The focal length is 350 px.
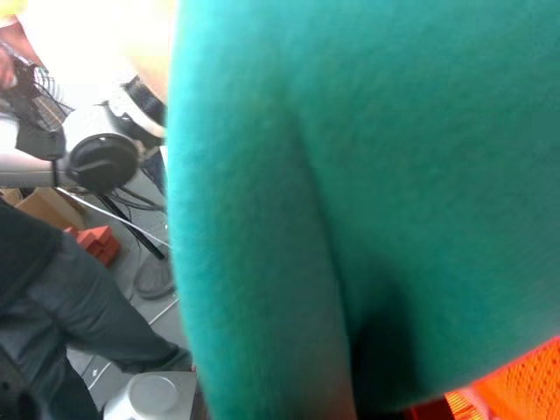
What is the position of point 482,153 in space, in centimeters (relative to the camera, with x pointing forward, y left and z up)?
(5.1, -3.1, 0.8)

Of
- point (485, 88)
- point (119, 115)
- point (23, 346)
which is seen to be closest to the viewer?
point (485, 88)

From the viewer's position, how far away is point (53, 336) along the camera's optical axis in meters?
0.695

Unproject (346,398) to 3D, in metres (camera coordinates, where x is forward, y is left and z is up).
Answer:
(0.060, -0.012, -0.033)

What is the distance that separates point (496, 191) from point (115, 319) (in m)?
0.907

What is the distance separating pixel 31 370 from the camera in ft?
2.074

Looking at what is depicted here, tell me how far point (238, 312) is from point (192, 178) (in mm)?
21

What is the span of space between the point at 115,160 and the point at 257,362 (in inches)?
12.61

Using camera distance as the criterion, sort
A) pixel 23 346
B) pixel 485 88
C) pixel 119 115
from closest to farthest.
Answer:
pixel 485 88 → pixel 119 115 → pixel 23 346

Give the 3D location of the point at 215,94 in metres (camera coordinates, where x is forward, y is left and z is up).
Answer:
(0.051, 0.009, 0.017)

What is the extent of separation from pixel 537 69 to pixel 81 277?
84.4cm

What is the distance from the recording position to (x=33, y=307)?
0.663m

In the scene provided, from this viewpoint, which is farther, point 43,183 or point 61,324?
point 61,324

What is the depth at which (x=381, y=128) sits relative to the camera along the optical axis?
2.02 inches

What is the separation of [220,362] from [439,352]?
39 mm

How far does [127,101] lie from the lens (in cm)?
32.1

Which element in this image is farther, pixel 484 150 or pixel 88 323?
pixel 88 323

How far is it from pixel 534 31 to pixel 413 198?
0.093 feet

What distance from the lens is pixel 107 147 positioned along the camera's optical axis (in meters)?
0.320

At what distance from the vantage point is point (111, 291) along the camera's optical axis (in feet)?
2.658

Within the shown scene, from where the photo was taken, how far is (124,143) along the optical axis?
324 millimetres

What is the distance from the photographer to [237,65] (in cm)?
5.2

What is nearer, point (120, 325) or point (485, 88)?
point (485, 88)
